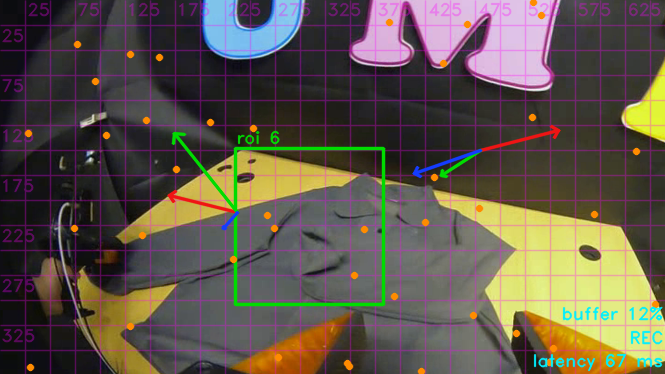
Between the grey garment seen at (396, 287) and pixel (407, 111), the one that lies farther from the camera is pixel (407, 111).
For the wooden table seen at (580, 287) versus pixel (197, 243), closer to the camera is the wooden table seen at (580, 287).
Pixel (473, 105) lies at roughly 470 mm from the camera.
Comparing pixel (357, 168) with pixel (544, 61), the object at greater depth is pixel (357, 168).
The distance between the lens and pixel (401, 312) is 380 mm.
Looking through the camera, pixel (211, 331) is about 370 mm away.
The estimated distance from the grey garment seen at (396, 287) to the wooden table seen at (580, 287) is 348 mm.
